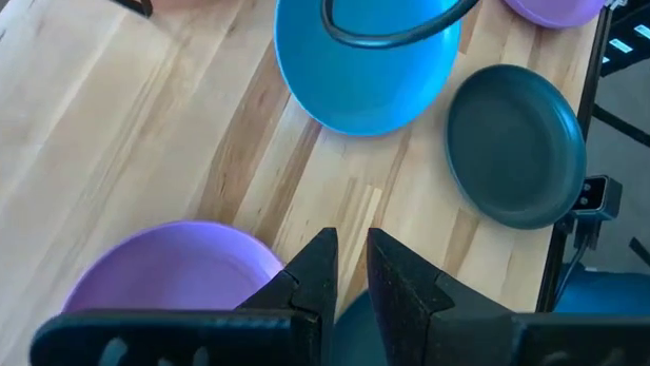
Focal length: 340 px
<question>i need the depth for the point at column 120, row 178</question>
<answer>31.1 cm.</answer>
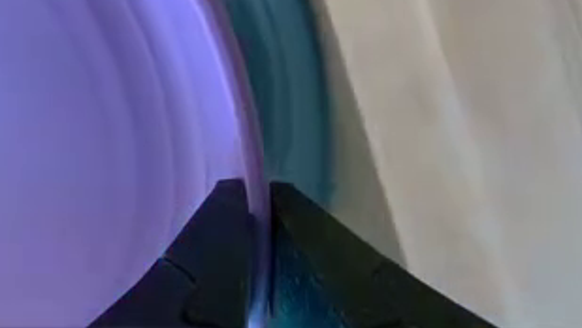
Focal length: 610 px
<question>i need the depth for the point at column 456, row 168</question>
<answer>30.9 cm.</answer>
